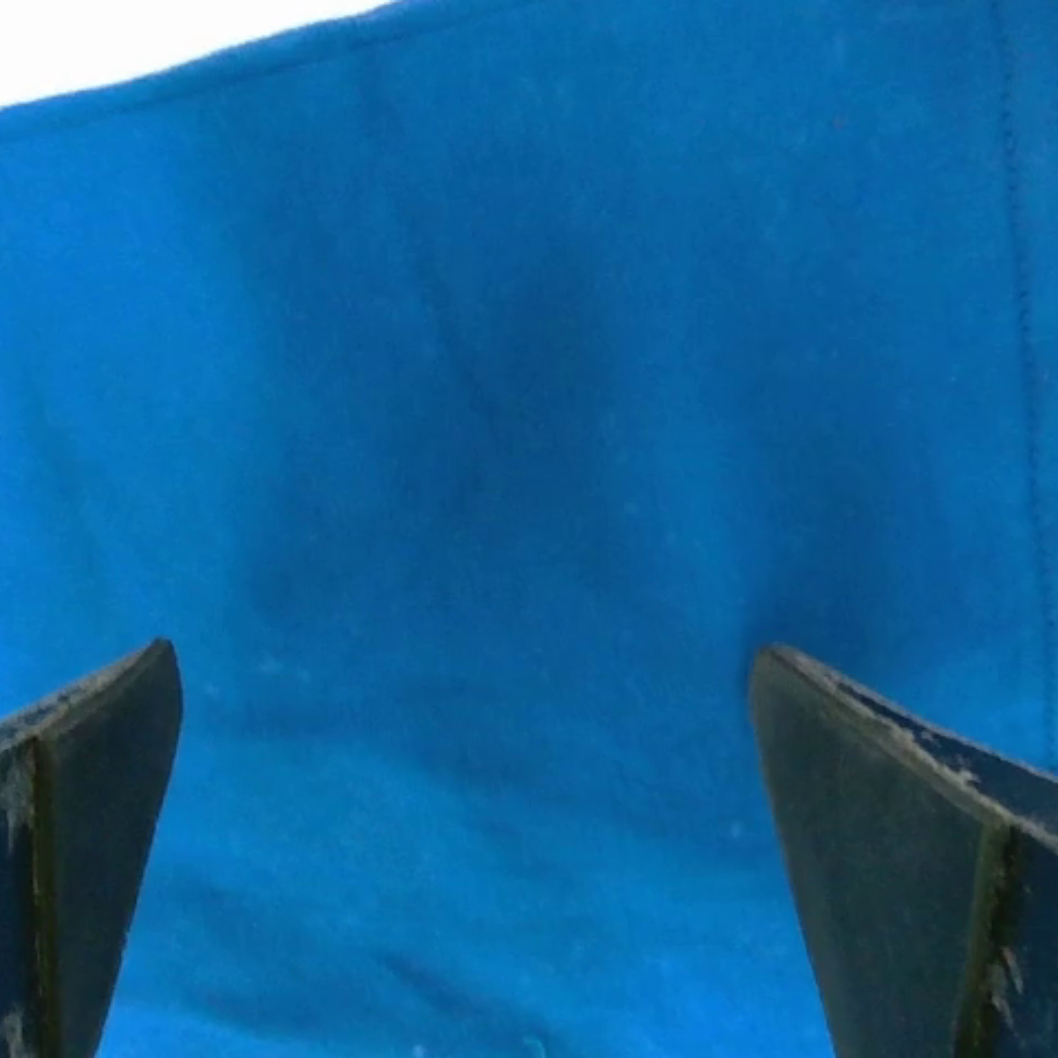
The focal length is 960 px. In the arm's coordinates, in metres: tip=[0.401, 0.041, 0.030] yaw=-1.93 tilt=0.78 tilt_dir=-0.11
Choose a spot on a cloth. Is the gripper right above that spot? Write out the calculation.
Cloth: at (479, 353)
Going straight down, the gripper lands at: (484, 647)
Error right in the picture ≈ -0.001 m
Error up in the picture ≈ 0.049 m
Picture right, in the arm's axes = (cos(yaw), sin(yaw)) = (cos(-1.93), sin(-1.93)) = (-0.352, -0.936)
Picture up, in the arm's axes = (-sin(yaw), cos(yaw)) = (0.936, -0.352)
Move = error right × picture right + error up × picture up = -0.001 × (-0.352, -0.936) + 0.049 × (0.936, -0.352) = (0.046, -0.016) m
New position = tip + move = (0.401, 0.041) + (0.046, -0.016) = (0.447, 0.025) m
Length of the move = √(0.046² + (-0.016)²) = 0.049 m
Lined up (within 0.02 m)? 0.049 ≥ 0.02, so no
